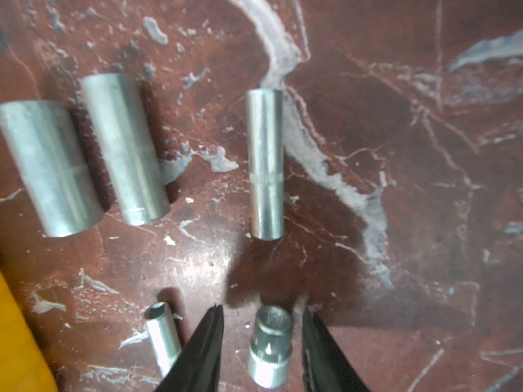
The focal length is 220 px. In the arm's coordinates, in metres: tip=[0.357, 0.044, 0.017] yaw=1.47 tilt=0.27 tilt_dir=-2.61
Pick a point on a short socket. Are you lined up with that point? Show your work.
Short socket: pixel (269, 343)
Where the gripper would land: (261, 318)
Offset right in the picture ~ 0.005 m
Offset up in the picture ~ -0.006 m
Picture right, in the arm's axes = (cos(yaw), sin(yaw)) = (cos(1.47), sin(1.47)) = (0.101, 0.995)
Picture up, in the arm's axes = (-sin(yaw), cos(yaw)) = (-0.995, 0.101)
Move = offset right * picture right + offset up * picture up = 0.005 * (0.101, 0.995) + (-0.006) * (-0.995, 0.101) = (0.006, 0.004) m
Target = tip + move = (0.357, 0.044) + (0.006, 0.004) = (0.363, 0.048) m
Length of the move = sqrt(0.006**2 + 0.004**2) = 0.007 m
Lined up (within 0.02 m)? 0.007 < 0.02, so yes
